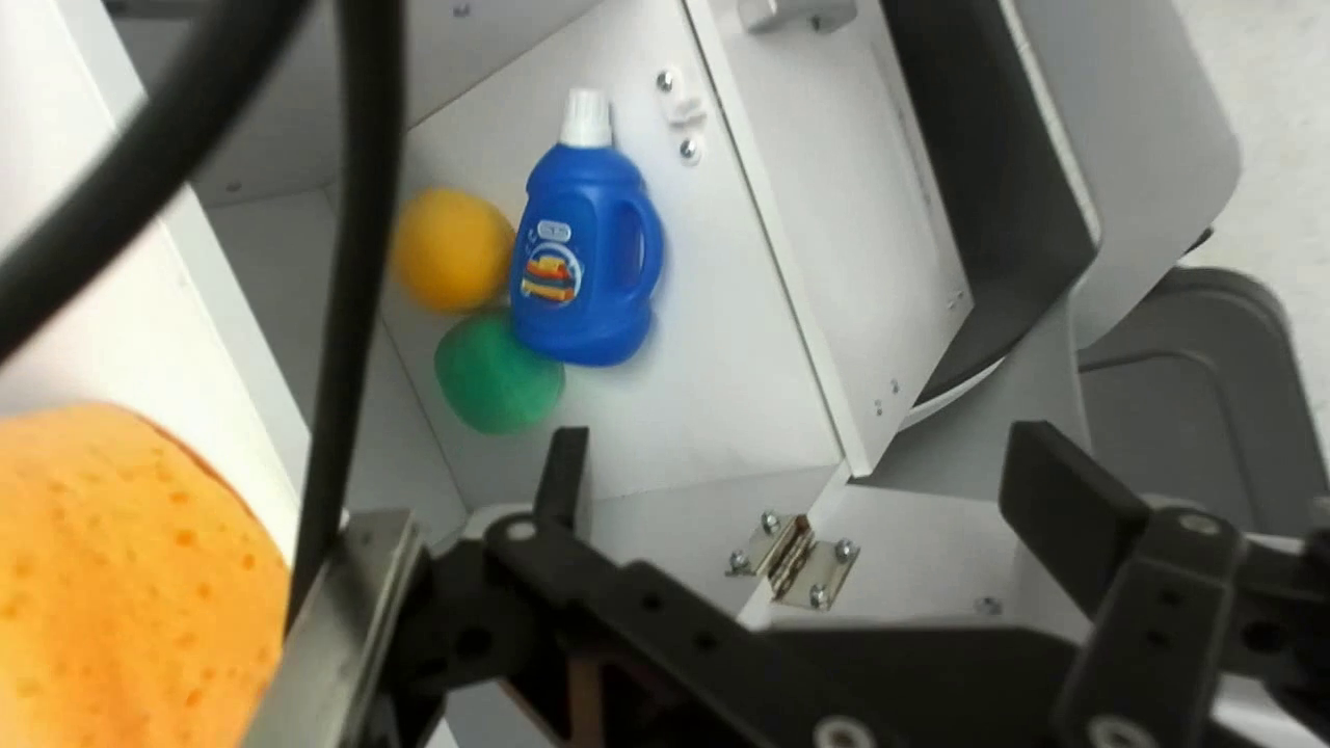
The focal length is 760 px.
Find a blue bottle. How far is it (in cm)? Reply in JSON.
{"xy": [584, 248], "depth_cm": 34.5}
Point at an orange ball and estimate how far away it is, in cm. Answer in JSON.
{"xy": [454, 248], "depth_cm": 37.2}
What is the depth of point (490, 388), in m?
0.39
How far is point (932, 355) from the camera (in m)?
0.47
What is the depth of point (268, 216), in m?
0.44
